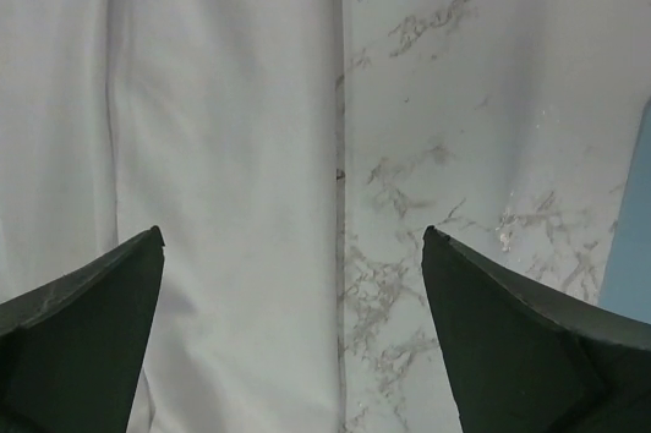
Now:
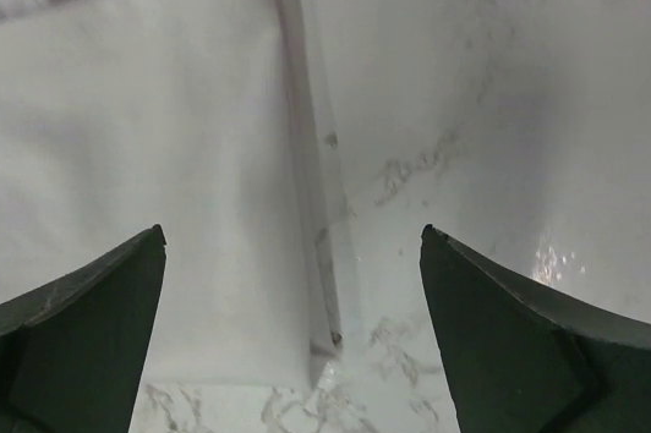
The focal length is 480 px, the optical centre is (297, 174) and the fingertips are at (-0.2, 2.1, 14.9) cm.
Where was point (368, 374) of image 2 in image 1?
[364, 207]
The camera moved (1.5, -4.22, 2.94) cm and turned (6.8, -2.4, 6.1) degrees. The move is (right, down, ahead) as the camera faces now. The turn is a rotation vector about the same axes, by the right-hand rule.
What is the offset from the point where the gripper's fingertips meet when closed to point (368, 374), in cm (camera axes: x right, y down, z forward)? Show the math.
Match in image 1: (364, 207)
Lens distortion: small
Without the rotation = (364, 207) rotated by (-6.8, 2.4, -6.1) degrees = (392, 257)
Parallax in y = 257 - 374 = -117 px
Pixels from centre = 257 - 174 = 83 px
Depth = (focal length * move down - pixels from centre * move ahead) / parallax = (480 * (-4.22) - 83 * 2.94) / (-117) = (-2025.6 - 244.02) / (-117) = -2269.62 / (-117) = 19.4 cm
Right of the camera = (x - centre x) * depth / focal length = (368 - 297) * 19.4 / 480 = 2.9 cm
Down from the camera = (y - centre y) * depth / focal length = (374 - 174) * 19.4 / 480 = 8.1 cm
Offset = (right, down, depth) - fingertips = (2.9, 8.1, 19.4) - (-0.2, 2.1, 14.9) = (3.1, 6.0, 4.5) cm
Is that point where the fingertips would close? no
